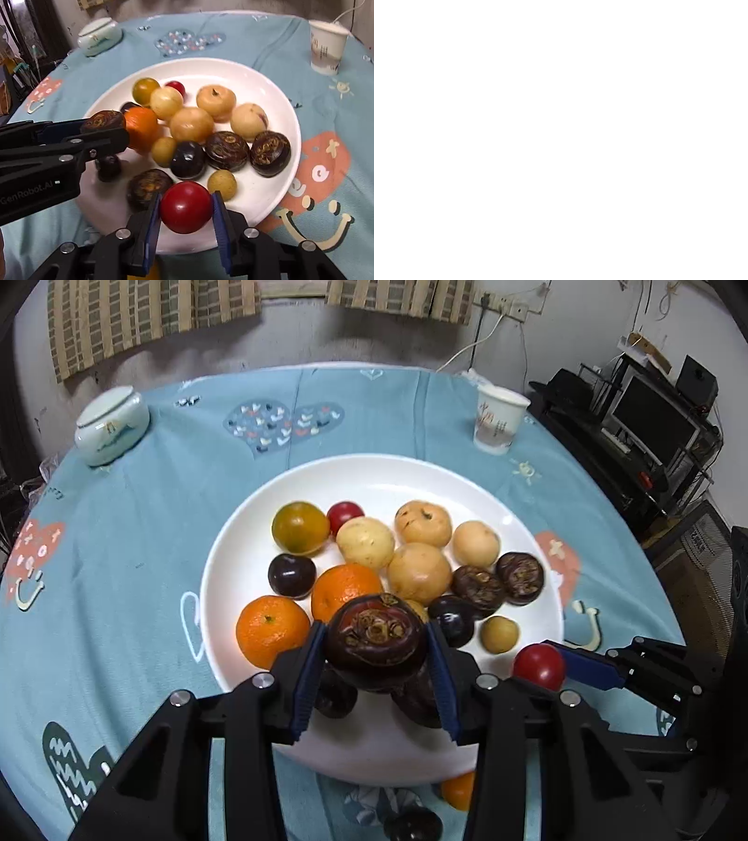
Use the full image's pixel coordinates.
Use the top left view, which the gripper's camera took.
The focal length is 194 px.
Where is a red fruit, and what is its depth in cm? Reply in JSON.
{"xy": [185, 206], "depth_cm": 10.1}
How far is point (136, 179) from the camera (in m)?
0.17
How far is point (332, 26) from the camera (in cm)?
19.9
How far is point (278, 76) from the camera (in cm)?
25.5
